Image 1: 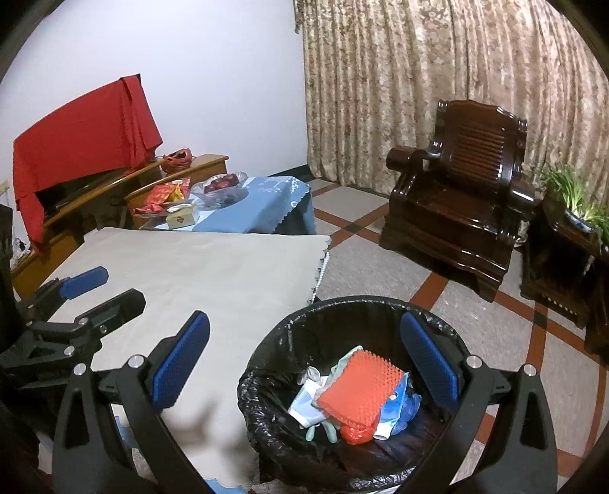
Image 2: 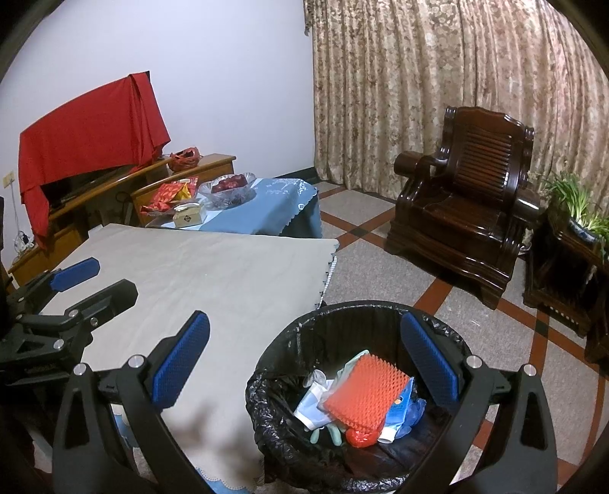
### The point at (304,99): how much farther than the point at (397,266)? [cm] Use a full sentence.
The extra depth of the point at (304,99) over the point at (397,266) is 90.8 cm.

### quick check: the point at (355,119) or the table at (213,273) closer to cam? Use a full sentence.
When the point at (355,119) and the table at (213,273) are compared by distance to the camera, the closer is the table at (213,273).

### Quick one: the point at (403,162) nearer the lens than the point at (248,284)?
No.

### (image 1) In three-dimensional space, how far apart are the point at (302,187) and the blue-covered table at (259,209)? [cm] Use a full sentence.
The point at (302,187) and the blue-covered table at (259,209) are 36.4 cm apart.

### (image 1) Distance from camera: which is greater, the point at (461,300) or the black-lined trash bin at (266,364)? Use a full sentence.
Of the point at (461,300) and the black-lined trash bin at (266,364), the camera is farther from the point at (461,300).

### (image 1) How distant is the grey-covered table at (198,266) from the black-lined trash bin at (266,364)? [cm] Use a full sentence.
As the crow flies, the black-lined trash bin at (266,364) to the grey-covered table at (198,266) is 38.7 cm.

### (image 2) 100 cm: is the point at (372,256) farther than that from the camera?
Yes.

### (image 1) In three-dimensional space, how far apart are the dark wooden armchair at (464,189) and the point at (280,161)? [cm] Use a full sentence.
Between the dark wooden armchair at (464,189) and the point at (280,161), the distance is 187.5 cm.

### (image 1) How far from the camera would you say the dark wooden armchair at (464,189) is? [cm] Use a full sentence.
The depth of the dark wooden armchair at (464,189) is 130.8 cm.

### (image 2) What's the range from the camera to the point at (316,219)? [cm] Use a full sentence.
The distance between the lens and the point at (316,219) is 129.1 cm.

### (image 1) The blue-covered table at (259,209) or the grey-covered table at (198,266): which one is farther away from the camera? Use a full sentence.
In terms of distance to the camera, between the blue-covered table at (259,209) and the grey-covered table at (198,266) the larger belongs to the blue-covered table.

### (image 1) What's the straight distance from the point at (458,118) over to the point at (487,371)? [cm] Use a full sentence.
The vector from the point at (458,118) to the point at (487,371) has a length of 178.3 cm.

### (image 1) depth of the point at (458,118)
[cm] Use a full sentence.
Seen from the camera, the point at (458,118) lies at a depth of 117.3 cm.

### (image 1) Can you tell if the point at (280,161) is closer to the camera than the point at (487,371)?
No.

